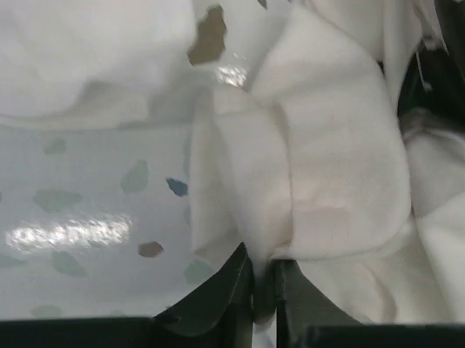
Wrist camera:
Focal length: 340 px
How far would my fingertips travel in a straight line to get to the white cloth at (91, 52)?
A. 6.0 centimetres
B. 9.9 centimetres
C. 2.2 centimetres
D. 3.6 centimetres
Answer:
B. 9.9 centimetres
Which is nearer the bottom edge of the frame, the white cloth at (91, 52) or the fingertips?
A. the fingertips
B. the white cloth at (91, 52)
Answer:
A. the fingertips
